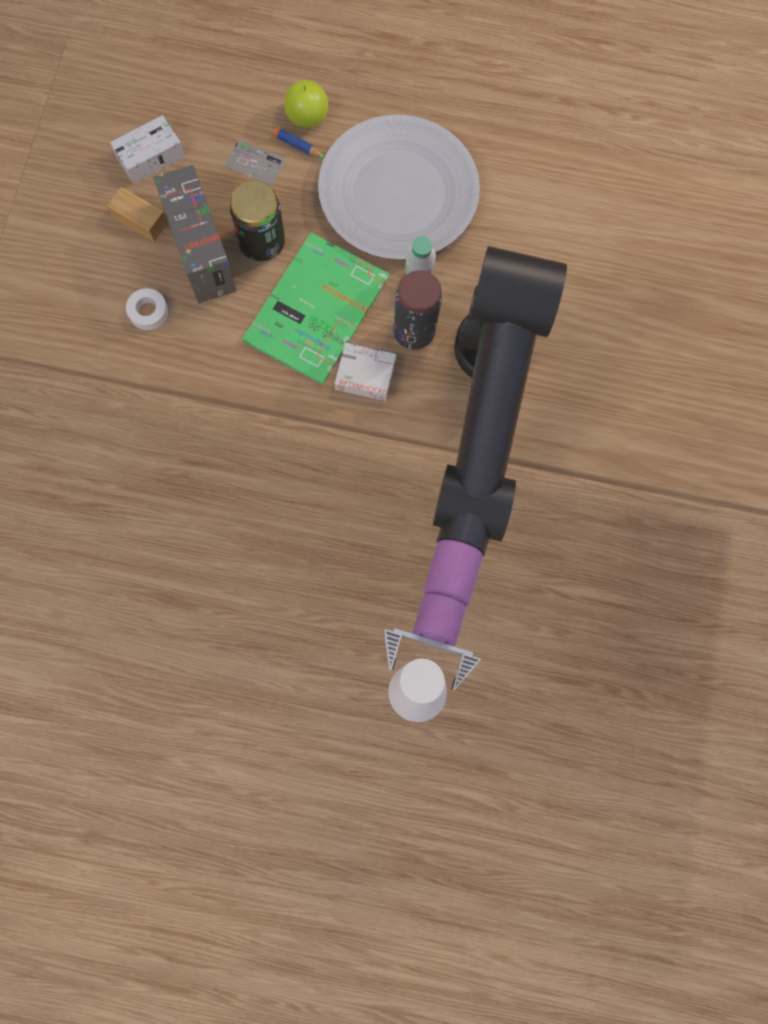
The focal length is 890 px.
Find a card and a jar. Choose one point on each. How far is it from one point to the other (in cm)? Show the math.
Card: pixel (255, 162), depth: about 145.3 cm
Jar: pixel (257, 220), depth: about 130.2 cm
Difference in the image plane: about 14.6 cm
Depth difference = 145.3 - 130.2 = 15.1 cm
Straight-line distance = sqrt(difference in the image plane^2 + depth difference^2) = sqrt(14.6^2 + 15.1^2) = 21.0 cm
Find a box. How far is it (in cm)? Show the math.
Location: (365, 371)
Edges: (339, 365), (390, 377)
Span in the image = sqrt((390 - 339)^2 + (377 - 365)^2) = 52 px
Actual span: about 8.1 cm
Distance = focal length * actual span / span in the image = 890 * 8.1 / 52 = 138.6 cm
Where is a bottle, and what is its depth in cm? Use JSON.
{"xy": [420, 256], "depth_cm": 131.8}
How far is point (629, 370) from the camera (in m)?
1.39
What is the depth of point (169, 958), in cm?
182.3
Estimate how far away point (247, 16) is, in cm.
232.9
